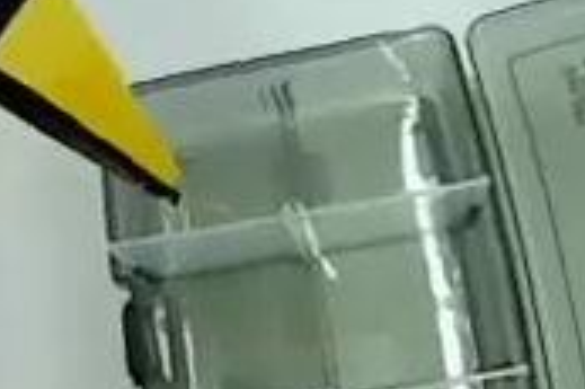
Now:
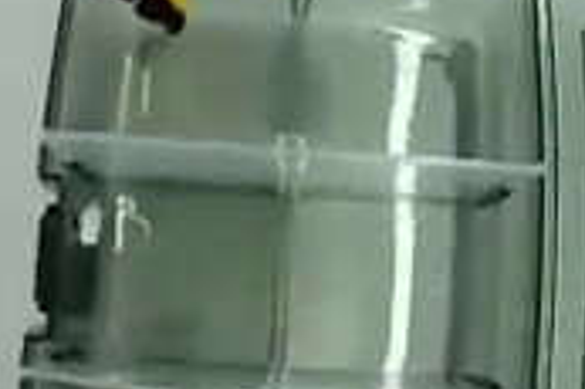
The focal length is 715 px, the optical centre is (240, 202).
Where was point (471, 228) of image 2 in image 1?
[464, 241]
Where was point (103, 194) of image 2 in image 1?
[164, 291]
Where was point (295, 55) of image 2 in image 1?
[293, 146]
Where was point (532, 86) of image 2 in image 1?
[471, 119]
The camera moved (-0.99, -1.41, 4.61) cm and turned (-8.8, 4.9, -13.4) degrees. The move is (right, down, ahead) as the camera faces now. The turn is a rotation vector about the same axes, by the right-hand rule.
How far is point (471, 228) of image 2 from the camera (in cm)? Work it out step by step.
In image 1: (464, 241)
Lens distortion: too large to triangulate
Estimated depth: about 19.4 cm
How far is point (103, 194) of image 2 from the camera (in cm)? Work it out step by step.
In image 1: (164, 291)
Lens distortion: small
Without the rotation = (164, 291) rotated by (8.8, -4.9, 13.4) degrees = (96, 155)
Parallax in y = 155 - 194 = -39 px
Pixels from centre = 155 - 202 = -47 px
Depth = (focal length * move down - pixels from centre * move ahead) / parallax = (715 * (-1.41) - (-47) * 4.61) / (-39) = (-1008.15 - (-216.67)) / (-39) = -791.48 / (-39) = 20.3 cm
